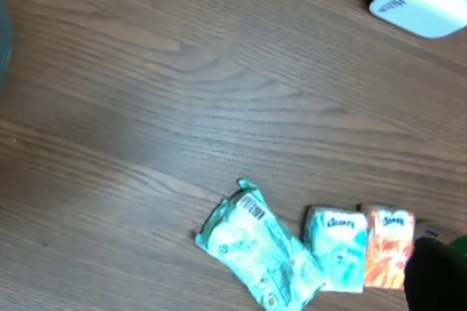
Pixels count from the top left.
Q: Looking at the image, how far left or right of the fingertips is the snack bag located at column 335, row 227 (millimeters)? A rough figure will do.
A: right by 135
Q: From the jaws, how far left or right is the barcode located at column 249, row 203 (millimeters)? A rough figure will do.
A: right by 51
Q: What side-to-side motion aligns the claw with the teal packet located at column 245, row 236 (millimeters)? A rough figure will do.
A: right by 47
Q: How far does the TCP still need to travel forward to reach the level of the teal packet located at column 245, row 236 (millimeters)? A rough figure will do. Number only.
A: 240
